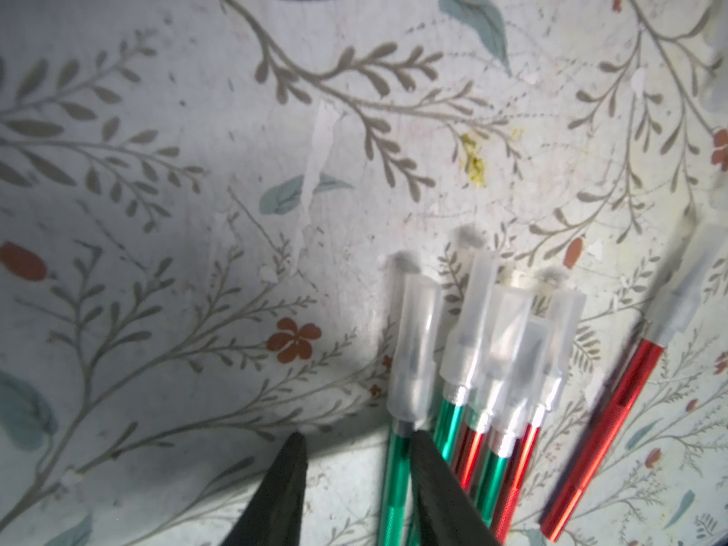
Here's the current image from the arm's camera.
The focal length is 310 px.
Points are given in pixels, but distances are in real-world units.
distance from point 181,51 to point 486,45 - 7.7 cm.
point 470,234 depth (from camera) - 9.7 cm.
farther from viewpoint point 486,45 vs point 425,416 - Point 425,416.
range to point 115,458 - 7.9 cm.
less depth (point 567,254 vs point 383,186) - Point 383,186.
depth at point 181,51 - 6.4 cm.
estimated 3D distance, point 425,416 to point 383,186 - 7.5 cm.
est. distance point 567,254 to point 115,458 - 15.2 cm.
